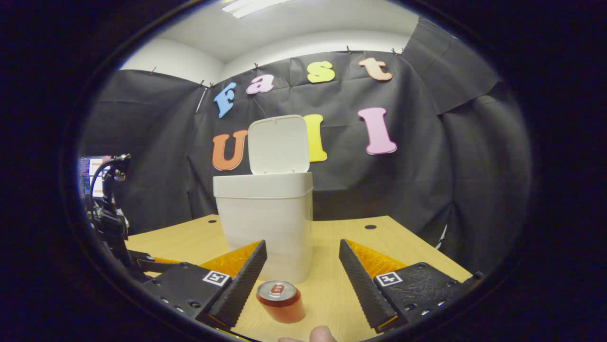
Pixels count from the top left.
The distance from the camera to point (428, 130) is 58.3 centimeters.
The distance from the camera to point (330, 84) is 78.2 centimeters.
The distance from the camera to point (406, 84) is 59.6 centimeters.
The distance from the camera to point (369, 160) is 69.6 centimeters.
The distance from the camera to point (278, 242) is 25.7 centimeters.
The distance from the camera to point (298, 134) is 42.5 centimeters.
